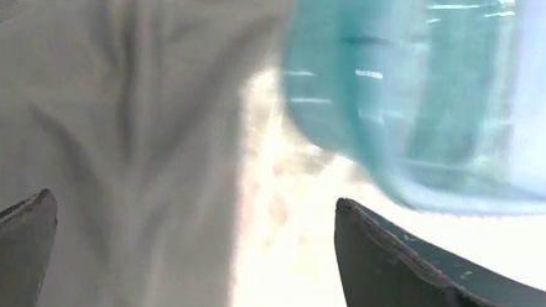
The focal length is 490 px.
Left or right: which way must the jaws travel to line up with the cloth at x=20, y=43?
left
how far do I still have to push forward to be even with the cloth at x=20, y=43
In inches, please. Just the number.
2.8
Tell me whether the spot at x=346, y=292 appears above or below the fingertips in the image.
below
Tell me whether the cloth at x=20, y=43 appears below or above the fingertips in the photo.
above
